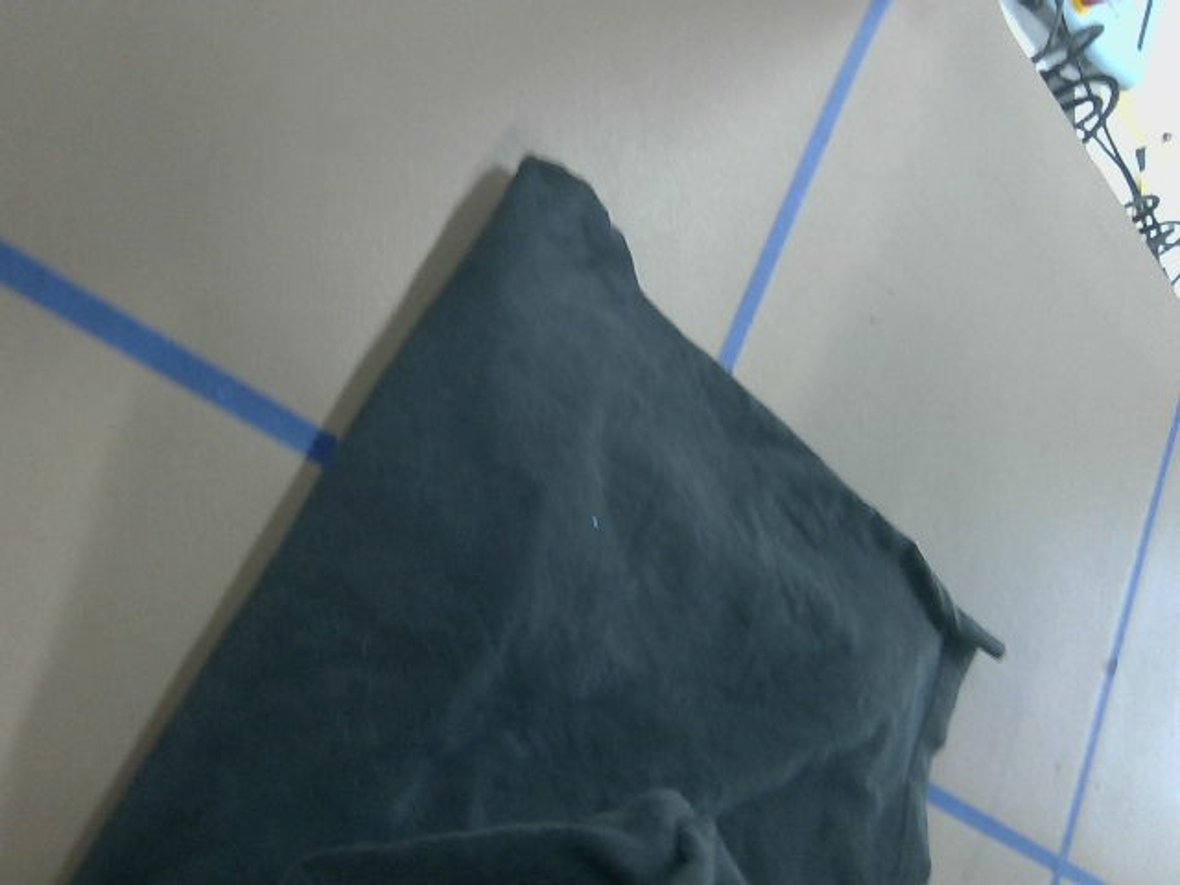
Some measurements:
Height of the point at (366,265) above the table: 0.0 cm
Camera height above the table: 26.8 cm
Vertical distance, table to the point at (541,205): 2.1 cm
